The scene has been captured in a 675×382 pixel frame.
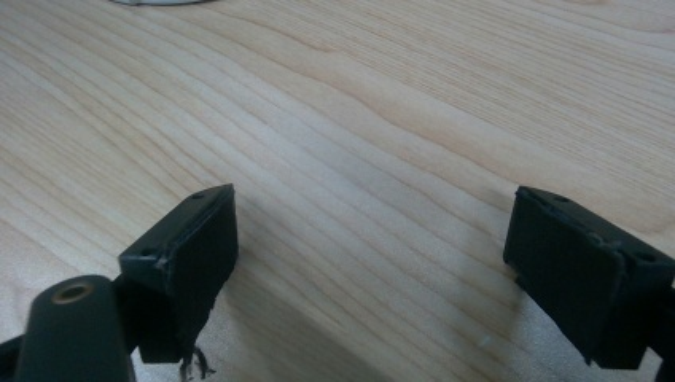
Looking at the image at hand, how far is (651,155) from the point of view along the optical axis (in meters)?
0.123

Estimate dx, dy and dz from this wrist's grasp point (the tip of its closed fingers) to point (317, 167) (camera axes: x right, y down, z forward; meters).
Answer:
(-0.016, -0.017, 0.015)

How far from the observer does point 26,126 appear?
0.145m

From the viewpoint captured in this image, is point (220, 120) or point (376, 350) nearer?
point (376, 350)

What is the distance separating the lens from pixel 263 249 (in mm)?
106

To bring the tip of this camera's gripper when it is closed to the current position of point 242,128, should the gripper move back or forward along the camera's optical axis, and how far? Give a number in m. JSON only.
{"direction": "forward", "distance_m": 0.025}

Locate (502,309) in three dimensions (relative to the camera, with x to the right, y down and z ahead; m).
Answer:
(0.046, 0.033, 0.096)

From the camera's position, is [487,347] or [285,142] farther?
[285,142]

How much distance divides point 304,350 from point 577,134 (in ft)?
0.407

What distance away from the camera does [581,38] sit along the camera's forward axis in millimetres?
149

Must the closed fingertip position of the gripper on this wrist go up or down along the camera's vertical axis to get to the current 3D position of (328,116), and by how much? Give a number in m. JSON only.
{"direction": "up", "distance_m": 0.038}

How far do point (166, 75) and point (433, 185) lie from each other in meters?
0.123

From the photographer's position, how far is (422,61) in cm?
14.7

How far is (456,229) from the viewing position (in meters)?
0.115

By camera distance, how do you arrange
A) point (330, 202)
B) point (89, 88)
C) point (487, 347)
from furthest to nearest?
point (89, 88) → point (330, 202) → point (487, 347)

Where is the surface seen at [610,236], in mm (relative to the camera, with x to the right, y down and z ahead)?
(53, 9, 66)

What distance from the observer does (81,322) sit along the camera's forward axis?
0.050 meters

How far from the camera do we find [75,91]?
0.151 metres

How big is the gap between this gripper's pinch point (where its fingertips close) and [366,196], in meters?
0.012

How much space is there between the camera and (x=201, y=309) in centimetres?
7.3

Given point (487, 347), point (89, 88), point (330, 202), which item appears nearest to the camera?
point (487, 347)

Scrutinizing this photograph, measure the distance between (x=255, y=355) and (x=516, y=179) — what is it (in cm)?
10.4

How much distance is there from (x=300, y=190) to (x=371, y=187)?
26 mm

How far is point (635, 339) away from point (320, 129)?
0.107 m

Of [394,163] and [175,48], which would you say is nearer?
[394,163]

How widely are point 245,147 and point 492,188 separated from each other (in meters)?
0.092

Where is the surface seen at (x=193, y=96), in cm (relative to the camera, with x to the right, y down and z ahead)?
(-6.0, -4.0, 14.6)
